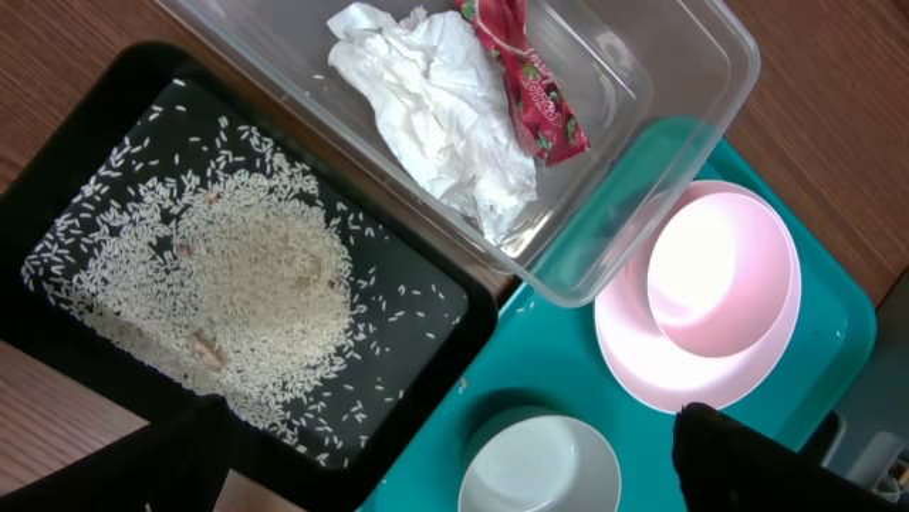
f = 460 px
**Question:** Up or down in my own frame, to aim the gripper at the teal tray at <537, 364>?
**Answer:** Down

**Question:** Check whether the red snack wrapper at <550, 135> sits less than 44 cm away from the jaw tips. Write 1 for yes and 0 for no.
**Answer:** 1

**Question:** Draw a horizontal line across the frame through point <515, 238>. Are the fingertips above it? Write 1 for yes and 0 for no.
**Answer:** 0

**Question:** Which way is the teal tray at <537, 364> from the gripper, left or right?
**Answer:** Right

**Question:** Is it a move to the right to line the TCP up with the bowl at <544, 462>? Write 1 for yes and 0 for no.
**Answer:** 1

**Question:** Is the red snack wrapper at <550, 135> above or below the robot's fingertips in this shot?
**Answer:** Above

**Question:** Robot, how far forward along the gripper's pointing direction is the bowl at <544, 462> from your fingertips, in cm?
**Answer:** ~18.5 cm

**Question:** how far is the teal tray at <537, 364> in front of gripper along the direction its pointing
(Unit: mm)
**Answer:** ~216 mm

